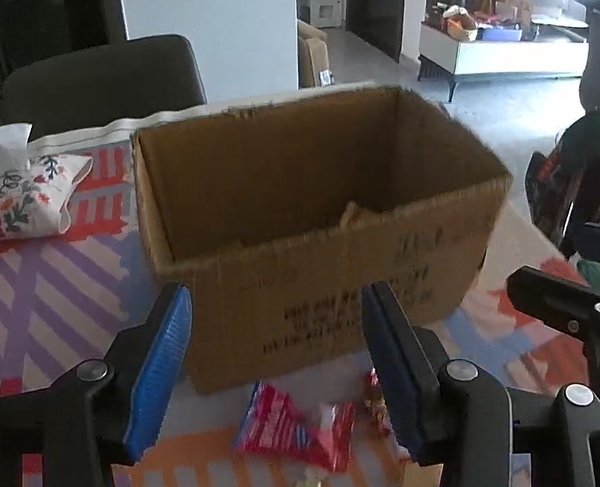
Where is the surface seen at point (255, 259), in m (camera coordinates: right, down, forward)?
(-0.021, 0.008, 0.203)

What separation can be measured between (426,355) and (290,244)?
4.82 inches

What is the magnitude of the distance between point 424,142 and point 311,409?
0.758 feet

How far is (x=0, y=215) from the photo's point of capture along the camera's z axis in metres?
0.374

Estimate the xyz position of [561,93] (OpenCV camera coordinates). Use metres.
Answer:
(1.881, -0.985, 2.388)

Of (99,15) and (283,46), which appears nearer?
(99,15)

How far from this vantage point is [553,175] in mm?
573

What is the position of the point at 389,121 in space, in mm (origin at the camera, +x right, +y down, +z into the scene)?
(81, -108, 355)

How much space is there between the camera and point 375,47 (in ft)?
9.760

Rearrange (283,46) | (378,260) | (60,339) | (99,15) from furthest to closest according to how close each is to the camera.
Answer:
(283,46) → (99,15) → (60,339) → (378,260)

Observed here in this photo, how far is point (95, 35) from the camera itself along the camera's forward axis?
46.31 inches

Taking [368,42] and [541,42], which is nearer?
[541,42]

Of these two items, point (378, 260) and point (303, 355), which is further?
point (303, 355)

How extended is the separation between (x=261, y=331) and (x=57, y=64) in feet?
2.050

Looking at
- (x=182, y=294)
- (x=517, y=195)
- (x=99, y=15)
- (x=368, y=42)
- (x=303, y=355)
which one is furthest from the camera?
(x=368, y=42)

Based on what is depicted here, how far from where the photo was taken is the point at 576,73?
7.994 ft

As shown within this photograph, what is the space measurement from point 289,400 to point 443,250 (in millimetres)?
145

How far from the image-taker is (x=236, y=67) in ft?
4.475

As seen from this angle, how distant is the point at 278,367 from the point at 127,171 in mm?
346

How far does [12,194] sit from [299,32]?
1.347 metres

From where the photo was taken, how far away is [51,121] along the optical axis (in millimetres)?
595

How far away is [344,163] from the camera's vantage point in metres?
0.371

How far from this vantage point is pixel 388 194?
412 millimetres
